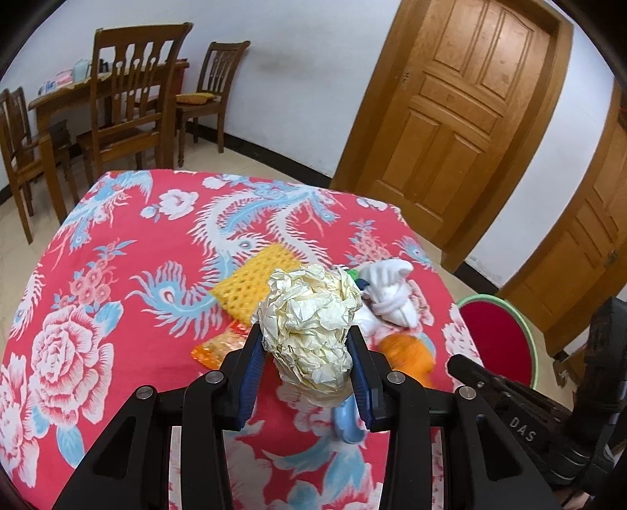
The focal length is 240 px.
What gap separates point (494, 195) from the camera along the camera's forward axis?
39.88 inches

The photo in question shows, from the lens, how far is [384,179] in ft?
4.973

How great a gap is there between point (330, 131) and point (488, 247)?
1209mm

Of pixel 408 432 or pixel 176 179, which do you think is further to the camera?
pixel 176 179

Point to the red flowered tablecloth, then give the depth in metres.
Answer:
(129, 251), 0.218 metres

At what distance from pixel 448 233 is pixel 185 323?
66.69 inches

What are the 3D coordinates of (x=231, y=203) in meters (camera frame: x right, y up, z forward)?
(-0.108, 0.092, 0.323)

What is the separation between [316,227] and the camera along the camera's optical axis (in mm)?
337

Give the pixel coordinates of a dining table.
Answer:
[67, 98]

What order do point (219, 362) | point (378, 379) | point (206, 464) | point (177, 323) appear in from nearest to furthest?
1. point (206, 464)
2. point (378, 379)
3. point (219, 362)
4. point (177, 323)

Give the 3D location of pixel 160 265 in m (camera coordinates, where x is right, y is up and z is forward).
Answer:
(-0.155, 0.003, 0.221)

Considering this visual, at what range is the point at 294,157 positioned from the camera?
1.554m

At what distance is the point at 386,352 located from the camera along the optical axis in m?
0.200

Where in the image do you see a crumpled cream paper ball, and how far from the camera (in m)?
[310, 326], 0.093 m

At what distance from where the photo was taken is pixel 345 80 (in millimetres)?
1084

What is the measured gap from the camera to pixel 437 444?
16.2 cm

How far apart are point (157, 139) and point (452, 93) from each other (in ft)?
5.338

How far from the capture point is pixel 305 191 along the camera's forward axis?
1.325 ft

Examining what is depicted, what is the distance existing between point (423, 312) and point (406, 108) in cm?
145.4

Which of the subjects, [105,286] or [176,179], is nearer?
[105,286]
